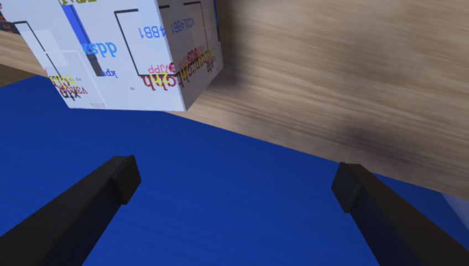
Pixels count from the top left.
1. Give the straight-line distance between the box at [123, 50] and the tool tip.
85 mm.
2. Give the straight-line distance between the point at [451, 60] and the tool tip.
182 mm.
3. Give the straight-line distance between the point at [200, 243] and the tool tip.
338 mm.
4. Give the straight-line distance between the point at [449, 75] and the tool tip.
185 mm.
